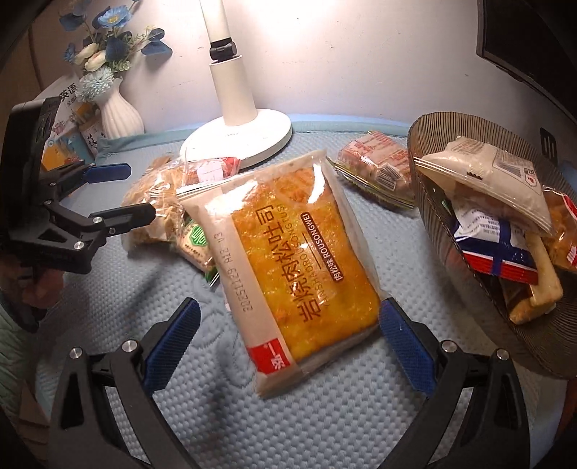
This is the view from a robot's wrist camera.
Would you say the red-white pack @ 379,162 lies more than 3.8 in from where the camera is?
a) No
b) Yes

b)

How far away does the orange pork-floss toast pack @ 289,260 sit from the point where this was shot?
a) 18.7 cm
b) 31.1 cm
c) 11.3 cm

c)

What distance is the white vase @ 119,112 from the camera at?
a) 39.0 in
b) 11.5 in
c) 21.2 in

b)

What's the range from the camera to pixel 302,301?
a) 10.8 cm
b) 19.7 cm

a)

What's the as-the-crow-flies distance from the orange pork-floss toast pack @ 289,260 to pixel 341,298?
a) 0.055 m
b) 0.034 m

b)

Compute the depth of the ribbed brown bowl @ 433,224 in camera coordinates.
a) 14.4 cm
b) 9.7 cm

b)

